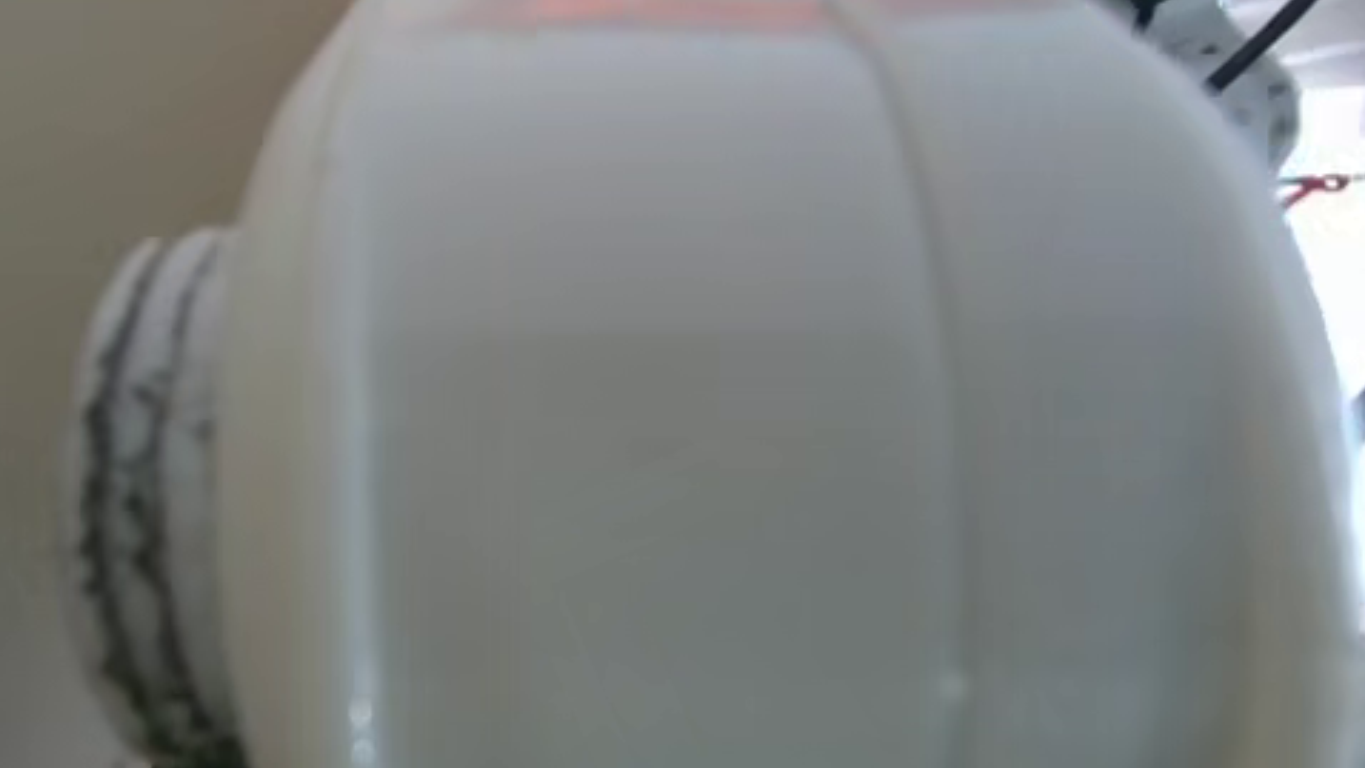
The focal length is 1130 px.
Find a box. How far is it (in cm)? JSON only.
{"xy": [766, 549], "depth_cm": 6.1}
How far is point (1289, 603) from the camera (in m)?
0.06
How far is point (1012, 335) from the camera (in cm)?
6.2
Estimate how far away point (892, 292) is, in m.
0.06
